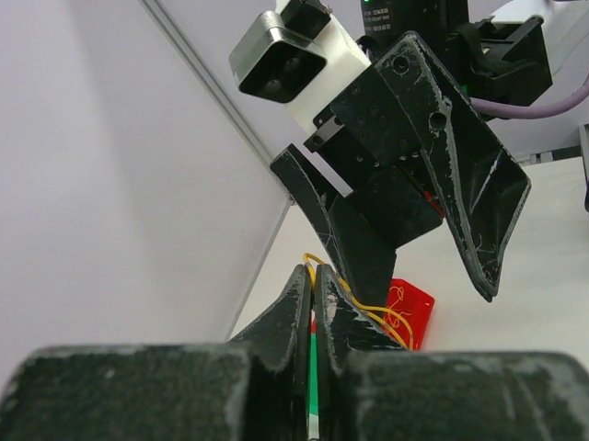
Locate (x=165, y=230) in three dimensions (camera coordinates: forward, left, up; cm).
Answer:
(84.4, 26.7, -2.0)

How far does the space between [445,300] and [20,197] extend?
0.711 metres

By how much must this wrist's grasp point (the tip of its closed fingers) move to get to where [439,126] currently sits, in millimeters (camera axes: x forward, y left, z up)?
(32, -60, 63)

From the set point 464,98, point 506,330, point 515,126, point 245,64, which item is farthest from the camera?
point 515,126

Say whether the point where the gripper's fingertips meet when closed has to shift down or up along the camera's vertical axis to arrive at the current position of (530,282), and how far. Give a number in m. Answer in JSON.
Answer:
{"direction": "down", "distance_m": 0.080}

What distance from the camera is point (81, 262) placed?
706 millimetres

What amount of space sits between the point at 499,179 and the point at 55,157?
0.713 m

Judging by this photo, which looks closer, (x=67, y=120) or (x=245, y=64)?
(x=245, y=64)

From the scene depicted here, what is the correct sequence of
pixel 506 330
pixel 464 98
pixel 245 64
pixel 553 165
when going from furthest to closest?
1. pixel 553 165
2. pixel 506 330
3. pixel 245 64
4. pixel 464 98

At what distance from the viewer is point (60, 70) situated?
71.5 cm

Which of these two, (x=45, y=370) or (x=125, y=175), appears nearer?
(x=45, y=370)

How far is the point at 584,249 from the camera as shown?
59.6cm

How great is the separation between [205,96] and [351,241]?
2.774ft

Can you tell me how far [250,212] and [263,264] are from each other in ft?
0.469

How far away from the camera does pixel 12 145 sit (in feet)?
2.116

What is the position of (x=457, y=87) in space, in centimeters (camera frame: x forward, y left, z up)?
(19.2, -8.1, 6.6)

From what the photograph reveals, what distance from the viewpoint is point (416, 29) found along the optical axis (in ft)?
0.818

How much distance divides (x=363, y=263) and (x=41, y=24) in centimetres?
75.6

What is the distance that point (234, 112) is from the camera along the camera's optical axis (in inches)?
40.33

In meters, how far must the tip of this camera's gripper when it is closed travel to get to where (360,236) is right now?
0.097

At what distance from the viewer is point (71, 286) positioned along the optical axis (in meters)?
0.687

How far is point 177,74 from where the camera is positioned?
0.913m

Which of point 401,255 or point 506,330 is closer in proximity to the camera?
point 506,330

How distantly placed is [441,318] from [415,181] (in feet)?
1.599

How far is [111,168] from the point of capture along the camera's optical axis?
2.520 feet

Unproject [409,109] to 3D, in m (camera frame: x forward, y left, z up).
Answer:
(0.188, -0.056, 0.053)

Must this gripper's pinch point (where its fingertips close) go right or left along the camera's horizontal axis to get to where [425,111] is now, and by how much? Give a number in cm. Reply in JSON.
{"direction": "right", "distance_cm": 5.4}
